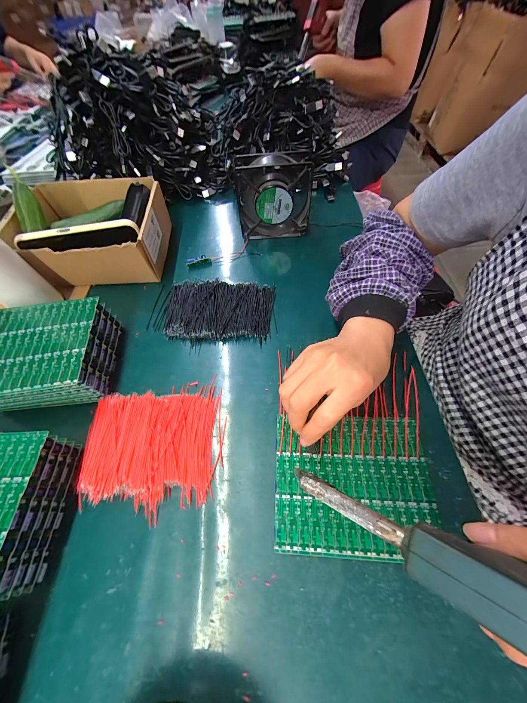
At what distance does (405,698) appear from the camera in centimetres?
18.6

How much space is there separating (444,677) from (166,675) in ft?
0.713

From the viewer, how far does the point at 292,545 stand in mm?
229

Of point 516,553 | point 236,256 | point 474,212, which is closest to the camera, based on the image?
point 516,553

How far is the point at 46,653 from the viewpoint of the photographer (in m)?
0.211

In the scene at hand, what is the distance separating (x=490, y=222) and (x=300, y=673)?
42.3cm

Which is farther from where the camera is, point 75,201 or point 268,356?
point 75,201

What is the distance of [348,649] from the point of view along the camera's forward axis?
0.201m

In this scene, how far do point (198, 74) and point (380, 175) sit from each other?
2.344 ft

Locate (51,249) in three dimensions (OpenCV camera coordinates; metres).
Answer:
(-0.298, -0.143, 0.352)

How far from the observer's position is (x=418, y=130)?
1.707 m

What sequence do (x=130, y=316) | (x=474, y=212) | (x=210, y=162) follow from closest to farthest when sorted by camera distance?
(x=474, y=212), (x=130, y=316), (x=210, y=162)

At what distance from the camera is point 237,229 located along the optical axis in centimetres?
48.1

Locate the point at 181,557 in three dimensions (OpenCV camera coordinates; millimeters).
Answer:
(-79, 198, 240)

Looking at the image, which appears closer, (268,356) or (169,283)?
(268,356)

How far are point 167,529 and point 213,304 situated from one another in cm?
27.8

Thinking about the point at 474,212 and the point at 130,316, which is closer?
the point at 474,212

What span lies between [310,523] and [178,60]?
4.076 feet

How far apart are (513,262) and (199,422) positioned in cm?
34.1

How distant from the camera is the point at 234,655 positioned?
8.09 inches

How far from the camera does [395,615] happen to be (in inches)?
8.25

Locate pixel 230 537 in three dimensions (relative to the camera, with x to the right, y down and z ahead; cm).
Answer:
(-3.3, 18.2, 24.6)

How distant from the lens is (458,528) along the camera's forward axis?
235 mm
